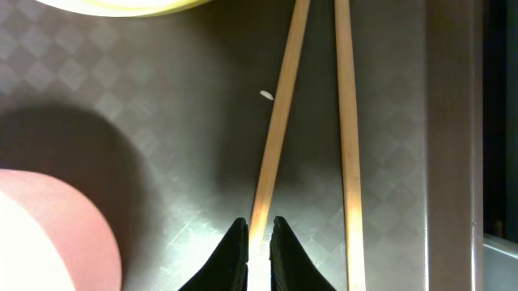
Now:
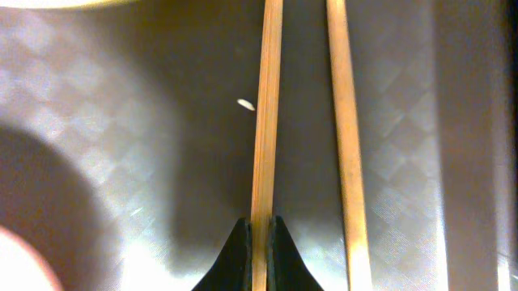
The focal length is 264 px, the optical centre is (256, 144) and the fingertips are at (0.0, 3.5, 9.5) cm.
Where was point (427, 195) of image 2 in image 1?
[415, 177]
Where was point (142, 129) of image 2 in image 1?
[182, 114]
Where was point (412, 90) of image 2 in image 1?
[406, 87]
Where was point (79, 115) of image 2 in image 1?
[135, 100]
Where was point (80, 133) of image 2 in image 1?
[134, 115]
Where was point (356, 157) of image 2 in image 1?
[355, 141]
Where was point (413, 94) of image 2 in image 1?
[406, 91]
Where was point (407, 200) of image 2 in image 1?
[398, 180]
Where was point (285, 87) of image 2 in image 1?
[300, 83]
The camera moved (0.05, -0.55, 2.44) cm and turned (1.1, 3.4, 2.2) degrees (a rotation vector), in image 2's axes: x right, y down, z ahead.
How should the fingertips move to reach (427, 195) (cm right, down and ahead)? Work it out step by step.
Match in image 1: (415, 177)
Lens distortion: small
Corrected for the turn = (415, 177) rotated by (-1.1, -3.4, -2.2) degrees = (396, 175)
Shift in x = 396 - 427 = -31 px
Pixels from centre = 396 - 256 = 140 px
Depth = (focal length * move right - pixels from centre * move ahead) / shift = (264 * 0.05 - 140 * 2.44) / (-31) = (13.2 - 341.6) / (-31) = -328.4 / (-31) = 10.6 cm
Right of the camera = (x - centre x) * depth / focal length = (427 - 256) * 10.6 / 264 = 6.9 cm
Down from the camera = (y - centre y) * depth / focal length = (195 - 144) * 10.6 / 264 = 2.0 cm
From the fingertips = (right, down, depth) - fingertips = (6.9, 2.0, 10.6) - (0.0, 3.5, 9.5) = (6.9, -1.5, 1.1) cm
Would the fingertips close on that exact spot? no
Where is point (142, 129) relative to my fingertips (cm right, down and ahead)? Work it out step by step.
Match in image 1: (182, 114)
Lens distortion: small
Corrected for the turn = (182, 114) rotated by (-1.1, -3.4, -2.2) degrees = (164, 122)
Shift in x = 164 - 142 = 22 px
Pixels from centre = 164 - 256 = -92 px
Depth = (focal length * move right - pixels from centre * move ahead) / shift = (264 * 0.05 - (-92) * 2.44) / 22 = (13.2 - (-224.48)) / 22 = 237.68 / 22 = 10.8 cm
Right of the camera = (x - centre x) * depth / focal length = (142 - 256) * 10.8 / 264 = -4.7 cm
Down from the camera = (y - centre y) * depth / focal length = (129 - 144) * 10.8 / 264 = -0.6 cm
From the fingertips = (right, down, depth) - fingertips = (-4.7, -0.6, 10.8) - (0.0, 3.5, 9.5) = (-4.7, -4.1, 1.3) cm
Would the fingertips close on that exact spot? no
